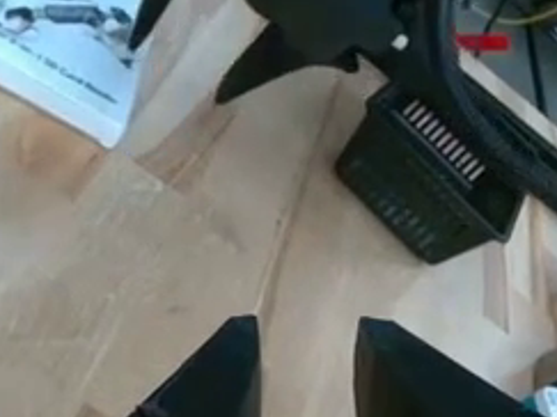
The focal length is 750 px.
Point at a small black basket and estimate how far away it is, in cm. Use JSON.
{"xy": [409, 168], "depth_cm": 43.3}
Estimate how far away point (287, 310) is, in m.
0.365
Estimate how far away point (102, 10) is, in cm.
39.3
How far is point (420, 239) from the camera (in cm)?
45.2
